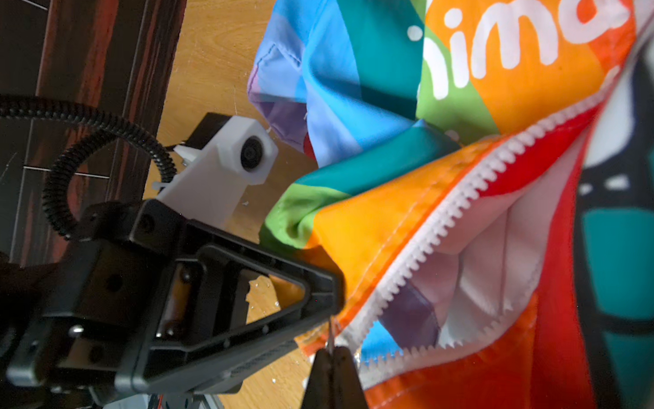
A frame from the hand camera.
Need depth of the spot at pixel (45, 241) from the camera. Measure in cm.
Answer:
52.7 cm
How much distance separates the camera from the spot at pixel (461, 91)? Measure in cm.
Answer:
12.8 cm
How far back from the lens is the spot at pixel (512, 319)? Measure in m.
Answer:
0.122 m
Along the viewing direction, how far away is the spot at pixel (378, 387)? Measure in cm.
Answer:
11.3 cm
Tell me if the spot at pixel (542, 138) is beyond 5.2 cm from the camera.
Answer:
yes
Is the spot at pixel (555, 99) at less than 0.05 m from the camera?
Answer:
no
